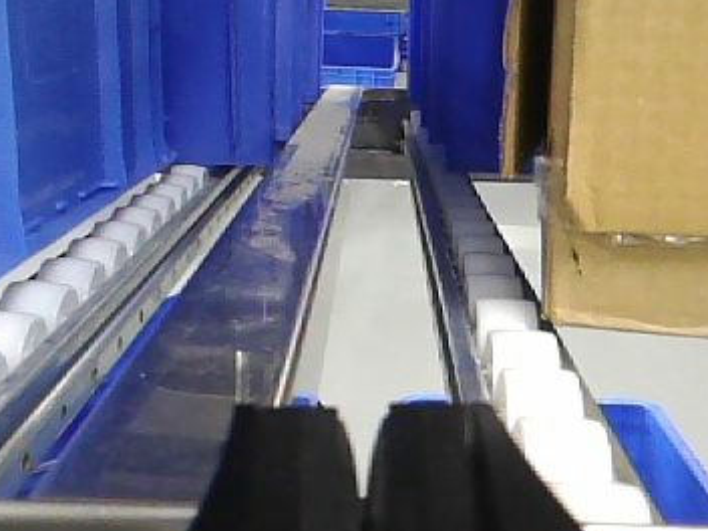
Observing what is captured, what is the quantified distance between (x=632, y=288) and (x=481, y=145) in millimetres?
331

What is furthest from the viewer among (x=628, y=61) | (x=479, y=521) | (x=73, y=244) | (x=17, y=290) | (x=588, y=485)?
(x=73, y=244)

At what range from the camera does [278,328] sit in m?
0.304

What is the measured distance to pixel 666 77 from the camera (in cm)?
29.6

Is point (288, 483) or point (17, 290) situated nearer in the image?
point (288, 483)

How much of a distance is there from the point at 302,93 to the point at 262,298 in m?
0.472

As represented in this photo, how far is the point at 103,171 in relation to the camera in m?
0.474

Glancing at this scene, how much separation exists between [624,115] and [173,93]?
1.262 feet

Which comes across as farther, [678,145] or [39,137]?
[39,137]

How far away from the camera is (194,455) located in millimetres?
224

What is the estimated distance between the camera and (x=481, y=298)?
374 millimetres

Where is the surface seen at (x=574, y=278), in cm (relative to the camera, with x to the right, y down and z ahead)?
(7.3, 0.4, 32.8)

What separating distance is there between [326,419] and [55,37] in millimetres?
332

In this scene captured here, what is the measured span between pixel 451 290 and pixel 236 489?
318 millimetres

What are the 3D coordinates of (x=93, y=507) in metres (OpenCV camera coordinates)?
(-0.052, 0.048, 0.201)

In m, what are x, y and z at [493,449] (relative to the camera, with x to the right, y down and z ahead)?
(0.014, 0.018, 0.100)

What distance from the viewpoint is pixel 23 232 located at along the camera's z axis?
1.156 feet

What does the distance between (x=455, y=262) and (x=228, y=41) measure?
0.253m

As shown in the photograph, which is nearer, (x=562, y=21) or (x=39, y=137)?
(x=562, y=21)

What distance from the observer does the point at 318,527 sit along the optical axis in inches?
3.53

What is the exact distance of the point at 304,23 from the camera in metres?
0.779

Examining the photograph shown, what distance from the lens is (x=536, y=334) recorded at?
1.070 ft

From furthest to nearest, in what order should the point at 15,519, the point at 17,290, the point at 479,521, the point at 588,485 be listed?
the point at 17,290 > the point at 588,485 > the point at 15,519 > the point at 479,521
